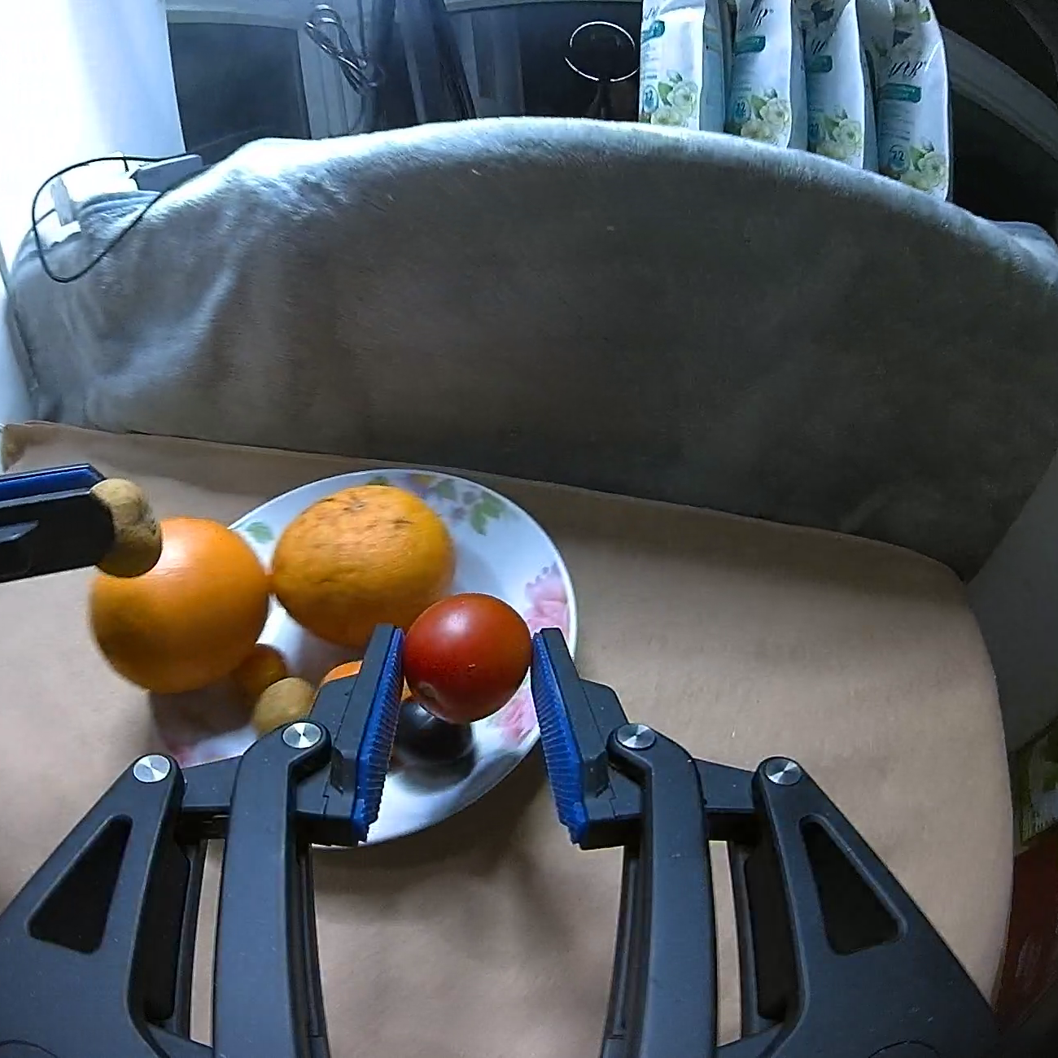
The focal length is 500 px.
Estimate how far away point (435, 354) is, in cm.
22.1
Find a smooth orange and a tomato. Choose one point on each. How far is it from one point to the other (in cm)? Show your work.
Smooth orange: pixel (182, 607), depth: about 14.2 cm
Tomato: pixel (469, 656), depth: about 10.8 cm
Difference in the image plane: about 9.1 cm
Depth difference = 14.2 - 10.8 = 3.4 cm
Total distance = sqrt(difference in the image plane^2 + depth difference^2) = sqrt(9.1^2 + 3.4^2) = 9.7 cm
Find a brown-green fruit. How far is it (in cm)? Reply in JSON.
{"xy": [129, 527], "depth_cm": 10.6}
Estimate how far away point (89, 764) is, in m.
0.16
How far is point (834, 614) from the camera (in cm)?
18.0
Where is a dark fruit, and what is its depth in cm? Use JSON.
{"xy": [436, 737], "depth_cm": 13.8}
